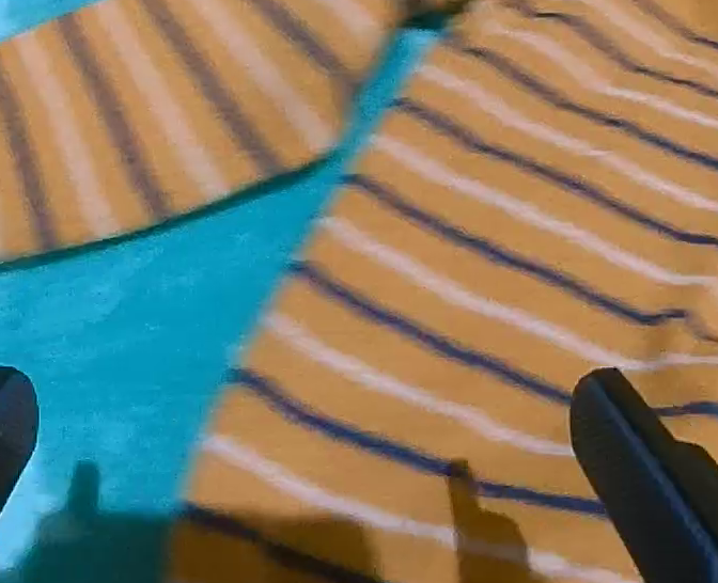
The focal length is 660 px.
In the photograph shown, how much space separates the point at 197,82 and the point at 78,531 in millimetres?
173

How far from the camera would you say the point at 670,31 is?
0.886 ft

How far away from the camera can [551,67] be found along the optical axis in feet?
0.836

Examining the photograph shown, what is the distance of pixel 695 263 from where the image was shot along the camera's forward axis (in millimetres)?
221

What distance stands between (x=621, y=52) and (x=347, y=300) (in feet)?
0.556

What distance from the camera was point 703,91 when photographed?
25.5 centimetres

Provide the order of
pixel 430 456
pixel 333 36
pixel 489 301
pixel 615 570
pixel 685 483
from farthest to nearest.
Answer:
pixel 333 36 > pixel 489 301 > pixel 430 456 > pixel 615 570 > pixel 685 483

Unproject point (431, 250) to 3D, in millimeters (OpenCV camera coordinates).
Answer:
(24, -14, 221)

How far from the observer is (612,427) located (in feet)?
0.327

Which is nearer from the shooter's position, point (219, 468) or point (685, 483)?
point (685, 483)

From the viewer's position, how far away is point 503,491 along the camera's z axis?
0.180 meters

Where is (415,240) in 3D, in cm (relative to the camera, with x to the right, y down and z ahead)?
(1.9, -1.7, 22.2)

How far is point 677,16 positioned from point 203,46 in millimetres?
226

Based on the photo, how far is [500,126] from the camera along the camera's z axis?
0.244 metres

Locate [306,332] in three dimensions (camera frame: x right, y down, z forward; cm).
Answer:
(-1.6, 1.3, 20.3)

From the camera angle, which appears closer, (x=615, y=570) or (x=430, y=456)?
(x=615, y=570)

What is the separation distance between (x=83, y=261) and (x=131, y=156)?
0.044m

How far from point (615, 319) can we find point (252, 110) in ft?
0.501

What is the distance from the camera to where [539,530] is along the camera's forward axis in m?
0.167

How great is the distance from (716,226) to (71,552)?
0.252 m

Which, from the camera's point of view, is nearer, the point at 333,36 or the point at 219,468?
the point at 219,468

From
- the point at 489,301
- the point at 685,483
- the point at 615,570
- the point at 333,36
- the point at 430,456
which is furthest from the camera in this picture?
the point at 333,36

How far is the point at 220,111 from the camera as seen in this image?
23.9 cm
